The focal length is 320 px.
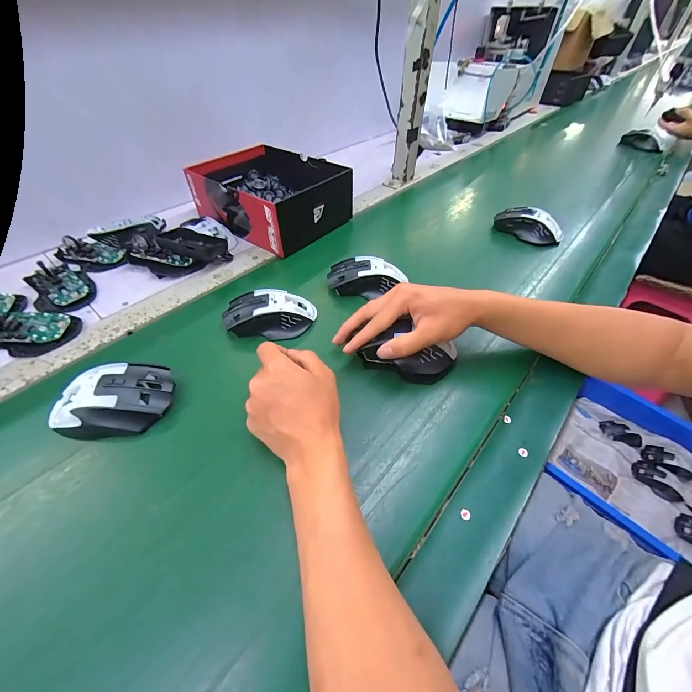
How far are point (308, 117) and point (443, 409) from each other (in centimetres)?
102.6

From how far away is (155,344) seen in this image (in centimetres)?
39.1

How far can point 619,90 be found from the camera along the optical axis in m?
1.883

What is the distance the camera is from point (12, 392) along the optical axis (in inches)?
13.56

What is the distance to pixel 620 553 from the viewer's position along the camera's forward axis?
36.6cm

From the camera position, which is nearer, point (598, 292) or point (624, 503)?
point (598, 292)

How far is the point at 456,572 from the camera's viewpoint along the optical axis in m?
0.237

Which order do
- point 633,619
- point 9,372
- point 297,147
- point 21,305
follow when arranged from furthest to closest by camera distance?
point 297,147, point 21,305, point 9,372, point 633,619

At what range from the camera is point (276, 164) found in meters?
0.644

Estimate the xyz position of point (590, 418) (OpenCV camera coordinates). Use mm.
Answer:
(718, 212, 936)

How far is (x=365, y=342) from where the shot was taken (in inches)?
13.56

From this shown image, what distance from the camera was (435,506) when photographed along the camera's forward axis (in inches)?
10.64

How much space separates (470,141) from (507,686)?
3.771 ft

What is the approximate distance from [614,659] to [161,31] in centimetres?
133.6

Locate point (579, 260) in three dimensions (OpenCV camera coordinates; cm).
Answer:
(37.7, -13.8, 51.4)

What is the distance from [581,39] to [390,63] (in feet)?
4.102

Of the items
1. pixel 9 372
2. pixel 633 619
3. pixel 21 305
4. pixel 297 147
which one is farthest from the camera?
pixel 297 147

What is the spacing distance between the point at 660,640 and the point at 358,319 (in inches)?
15.38

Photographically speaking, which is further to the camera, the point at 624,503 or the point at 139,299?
the point at 624,503

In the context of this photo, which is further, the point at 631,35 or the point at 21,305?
the point at 631,35

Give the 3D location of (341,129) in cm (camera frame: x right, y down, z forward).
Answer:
(-1.5, -67.4, 99.2)

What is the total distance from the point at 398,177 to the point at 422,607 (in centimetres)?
75.4

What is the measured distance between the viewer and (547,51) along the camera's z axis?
92.0 cm
